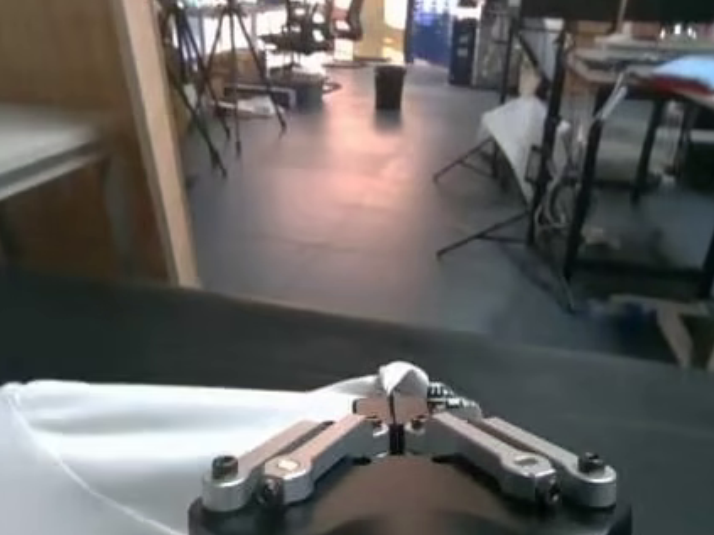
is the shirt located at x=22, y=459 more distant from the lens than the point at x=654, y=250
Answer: no
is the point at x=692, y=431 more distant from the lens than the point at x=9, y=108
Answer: no
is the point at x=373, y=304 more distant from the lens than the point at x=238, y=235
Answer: no
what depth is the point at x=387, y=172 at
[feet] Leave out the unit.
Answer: 10.9
